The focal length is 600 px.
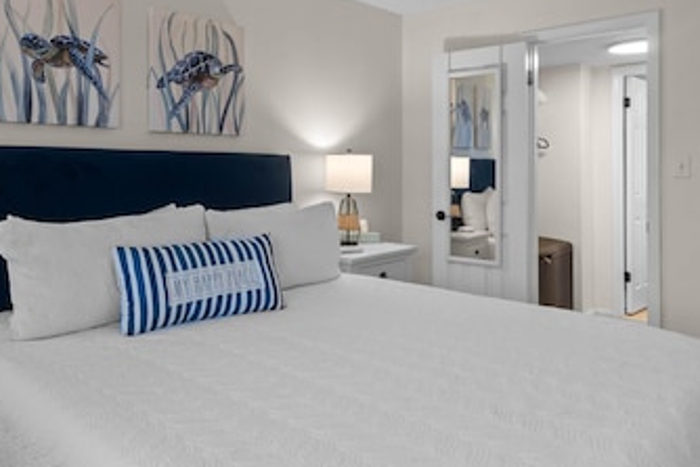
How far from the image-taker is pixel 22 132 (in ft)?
7.55

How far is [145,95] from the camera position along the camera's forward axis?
2.72 m

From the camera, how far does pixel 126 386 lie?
1.54 metres

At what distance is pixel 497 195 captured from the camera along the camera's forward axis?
13.6 feet

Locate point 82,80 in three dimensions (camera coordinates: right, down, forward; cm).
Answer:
(-119, -68, 245)

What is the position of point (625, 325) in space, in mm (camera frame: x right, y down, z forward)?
(931, 306, 2367)

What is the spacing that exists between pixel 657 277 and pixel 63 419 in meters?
3.29

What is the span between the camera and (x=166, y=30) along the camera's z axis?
2.78m

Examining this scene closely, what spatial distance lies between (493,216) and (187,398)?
305 centimetres

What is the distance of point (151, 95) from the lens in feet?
9.01

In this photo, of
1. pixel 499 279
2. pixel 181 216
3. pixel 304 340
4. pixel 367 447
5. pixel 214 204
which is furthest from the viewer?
pixel 499 279

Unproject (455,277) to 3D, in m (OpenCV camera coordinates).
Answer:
(0.68, 0.28, 4.37)

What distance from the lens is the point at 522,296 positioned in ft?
13.6

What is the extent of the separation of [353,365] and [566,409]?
0.55 m

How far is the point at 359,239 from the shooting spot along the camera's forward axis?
153 inches

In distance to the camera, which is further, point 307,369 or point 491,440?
point 307,369

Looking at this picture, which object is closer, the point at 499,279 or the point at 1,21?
the point at 1,21

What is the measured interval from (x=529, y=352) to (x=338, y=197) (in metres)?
2.16

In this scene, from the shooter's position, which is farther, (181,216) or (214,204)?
(214,204)

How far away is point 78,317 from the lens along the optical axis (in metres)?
1.95

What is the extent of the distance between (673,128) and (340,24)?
6.44ft

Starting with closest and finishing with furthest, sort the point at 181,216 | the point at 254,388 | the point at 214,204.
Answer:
the point at 254,388 < the point at 181,216 < the point at 214,204

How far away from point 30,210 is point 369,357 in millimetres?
1461
